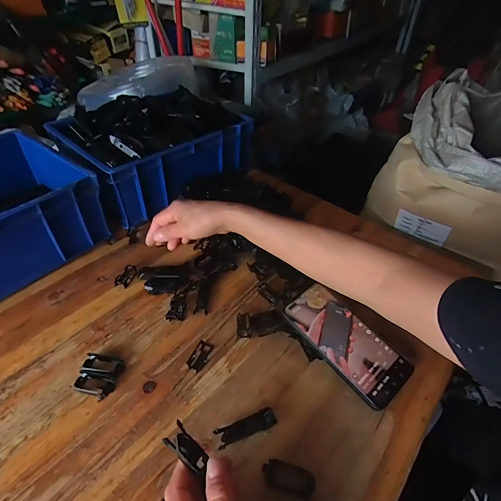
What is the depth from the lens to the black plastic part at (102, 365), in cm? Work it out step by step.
Edges: (83, 362), (124, 368)
Physical size parallel to the image plane ≈ 5.1 cm
Size in the image = √((124 − 83)² + (368 − 362)²) = 41 px
Focal length ≈ 320 px
Distance = focal length × physical size / size in the image = 320 × 5.1 / 41 = 39.8 cm
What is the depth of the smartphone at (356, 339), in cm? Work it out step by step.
Edges: (300, 295), (397, 392)
Physical size parallel to the image plane ≈ 17.7 cm
Size in the image = √((397 − 300)² + (392 − 295)²) = 137 px
Distance = focal length × physical size / size in the image = 320 × 17.7 / 137 = 41.3 cm
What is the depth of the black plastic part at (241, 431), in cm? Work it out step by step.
Edges: (220, 438), (275, 415)
Physical size parallel to the image plane ≈ 6.6 cm
Size in the image = √((275 − 220)² + (438 − 415)²) = 60 px
Distance = focal length × physical size / size in the image = 320 × 6.6 / 60 = 35.2 cm
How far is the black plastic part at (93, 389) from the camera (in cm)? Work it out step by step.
Edges: (78, 376), (112, 392)
Physical size parallel to the image plane ≈ 4.4 cm
Size in the image = √((112 − 78)² + (392 − 376)²) = 38 px
Distance = focal length × physical size / size in the image = 320 × 4.4 / 38 = 37.1 cm
